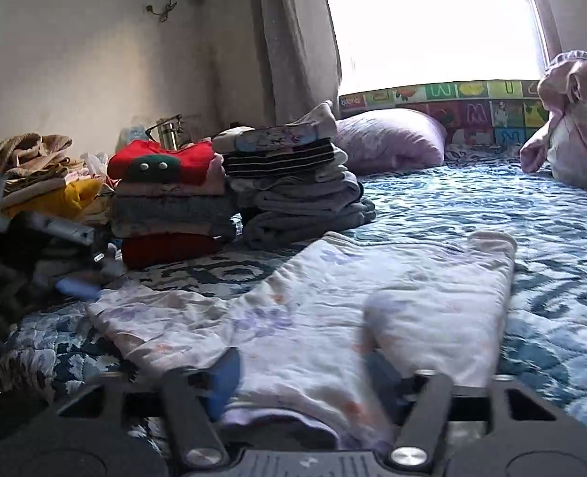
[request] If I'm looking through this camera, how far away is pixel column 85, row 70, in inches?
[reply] 65.0 inches.
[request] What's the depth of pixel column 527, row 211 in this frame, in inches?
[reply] Pixel column 527, row 211 sits about 21.4 inches away.
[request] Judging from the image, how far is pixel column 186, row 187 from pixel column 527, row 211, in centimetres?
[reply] ~62.1 centimetres
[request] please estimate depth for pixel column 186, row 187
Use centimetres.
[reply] It's about 59.6 centimetres away.
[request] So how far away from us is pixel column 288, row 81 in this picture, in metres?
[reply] I'd say 1.995 metres.
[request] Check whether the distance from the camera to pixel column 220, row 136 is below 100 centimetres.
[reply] Yep.
